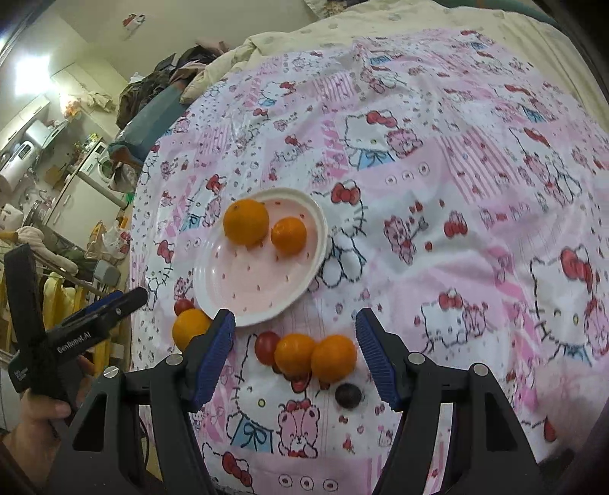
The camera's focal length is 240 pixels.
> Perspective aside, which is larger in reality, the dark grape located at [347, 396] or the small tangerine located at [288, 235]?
small tangerine
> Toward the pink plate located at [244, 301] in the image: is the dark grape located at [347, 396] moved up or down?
up
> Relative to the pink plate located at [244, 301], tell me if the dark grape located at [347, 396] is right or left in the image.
right
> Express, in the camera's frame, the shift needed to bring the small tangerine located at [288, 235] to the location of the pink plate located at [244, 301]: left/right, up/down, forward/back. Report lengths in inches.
left 2, then down 3, then forward 1
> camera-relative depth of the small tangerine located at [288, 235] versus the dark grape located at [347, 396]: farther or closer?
farther
